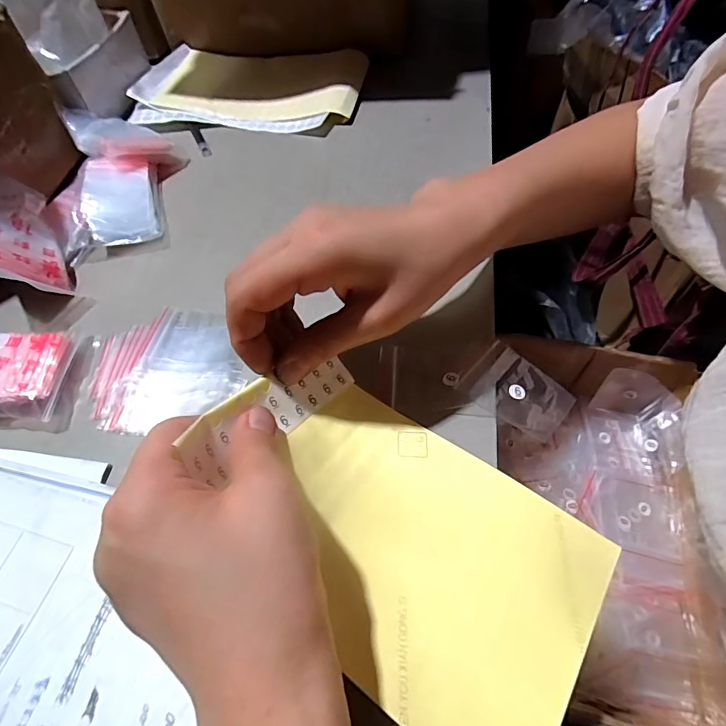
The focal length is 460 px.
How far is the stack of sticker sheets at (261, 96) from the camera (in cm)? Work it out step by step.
Edges: (130, 88), (359, 96)
Actual span ≈ 25.3 cm
Span in the image = √((359 − 130)² + (96 − 88)²) = 229 px
Depth = focal length × actual span ÷ span in the image = 460 × 25.3 ÷ 229 = 50.8 cm
